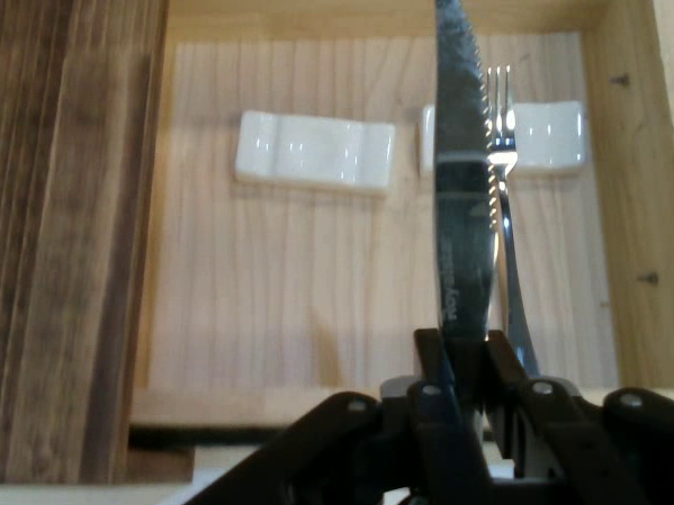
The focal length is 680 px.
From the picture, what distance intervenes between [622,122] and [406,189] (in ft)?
0.452

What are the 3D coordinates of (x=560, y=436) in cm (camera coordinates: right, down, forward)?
(3.6, 3.0, 11.1)

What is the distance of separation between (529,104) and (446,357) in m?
0.323

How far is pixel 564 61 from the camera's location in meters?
0.476

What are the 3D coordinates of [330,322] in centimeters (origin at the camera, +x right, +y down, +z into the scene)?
(-0.4, 4.5, 43.3)

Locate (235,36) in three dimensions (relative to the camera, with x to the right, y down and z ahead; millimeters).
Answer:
(-73, -156, 494)

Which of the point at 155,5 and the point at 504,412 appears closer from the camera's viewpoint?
the point at 504,412

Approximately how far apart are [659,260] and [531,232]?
88mm

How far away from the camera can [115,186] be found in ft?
1.139

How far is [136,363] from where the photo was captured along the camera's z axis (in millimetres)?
328

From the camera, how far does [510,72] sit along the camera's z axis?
0.476 m

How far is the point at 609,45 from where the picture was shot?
1.465ft

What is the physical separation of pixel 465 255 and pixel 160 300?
0.313m

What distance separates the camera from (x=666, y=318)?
0.361m

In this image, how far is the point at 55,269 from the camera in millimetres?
332

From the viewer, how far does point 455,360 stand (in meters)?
0.170

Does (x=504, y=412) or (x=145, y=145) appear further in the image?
(x=145, y=145)

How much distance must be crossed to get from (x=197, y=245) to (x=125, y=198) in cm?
11.0

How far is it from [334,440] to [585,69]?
422 millimetres

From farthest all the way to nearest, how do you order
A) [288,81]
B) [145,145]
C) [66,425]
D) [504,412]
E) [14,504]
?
[288,81]
[14,504]
[145,145]
[66,425]
[504,412]

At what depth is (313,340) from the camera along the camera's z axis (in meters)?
0.430

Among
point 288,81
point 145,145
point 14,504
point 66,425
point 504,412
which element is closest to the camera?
point 504,412

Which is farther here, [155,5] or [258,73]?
[258,73]
